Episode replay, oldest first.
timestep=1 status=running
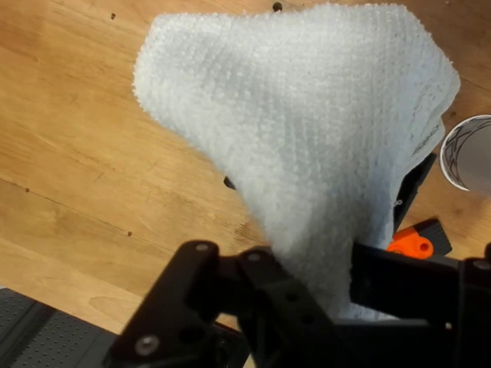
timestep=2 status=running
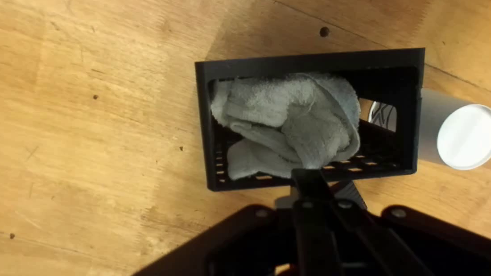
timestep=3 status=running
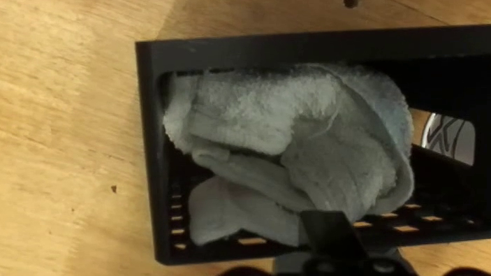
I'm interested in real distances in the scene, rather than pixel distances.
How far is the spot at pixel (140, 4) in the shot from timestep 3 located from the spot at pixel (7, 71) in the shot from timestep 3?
8.4 centimeters.
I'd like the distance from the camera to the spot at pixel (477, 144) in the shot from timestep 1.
32.9 centimeters.
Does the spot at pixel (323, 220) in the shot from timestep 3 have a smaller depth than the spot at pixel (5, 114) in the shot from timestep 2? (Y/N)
Y.
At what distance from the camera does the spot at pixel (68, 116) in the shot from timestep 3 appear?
29.6 centimeters.
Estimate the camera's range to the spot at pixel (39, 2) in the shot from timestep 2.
28.9 centimeters.
